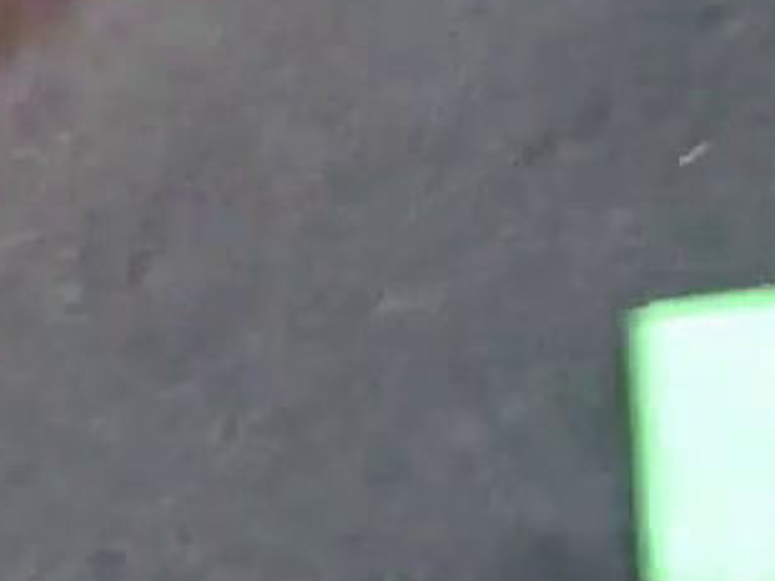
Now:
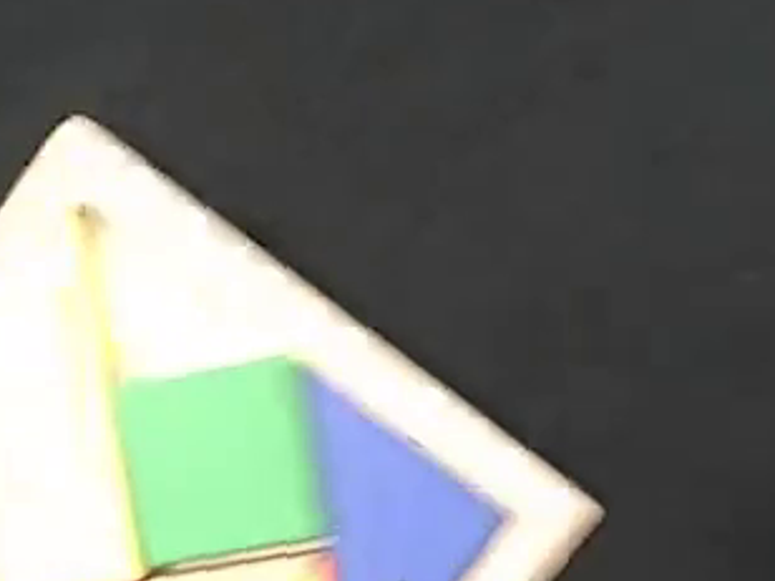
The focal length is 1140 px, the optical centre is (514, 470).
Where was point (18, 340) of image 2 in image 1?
out of view
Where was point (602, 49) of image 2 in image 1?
out of view
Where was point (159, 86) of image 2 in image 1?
out of view
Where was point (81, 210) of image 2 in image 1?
out of view
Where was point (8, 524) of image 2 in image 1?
out of view
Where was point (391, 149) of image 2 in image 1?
out of view
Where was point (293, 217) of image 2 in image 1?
out of view
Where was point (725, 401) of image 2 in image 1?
out of view
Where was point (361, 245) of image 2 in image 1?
out of view
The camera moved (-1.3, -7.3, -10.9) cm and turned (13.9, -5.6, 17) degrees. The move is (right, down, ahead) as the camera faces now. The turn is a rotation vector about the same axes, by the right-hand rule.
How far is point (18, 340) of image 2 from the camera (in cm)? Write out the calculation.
In image 1: out of view, so can't triangulate
Depth ≈ 21.7 cm
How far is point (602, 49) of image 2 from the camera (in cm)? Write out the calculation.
In image 1: out of view, so can't triangulate
Depth ≈ 21.9 cm
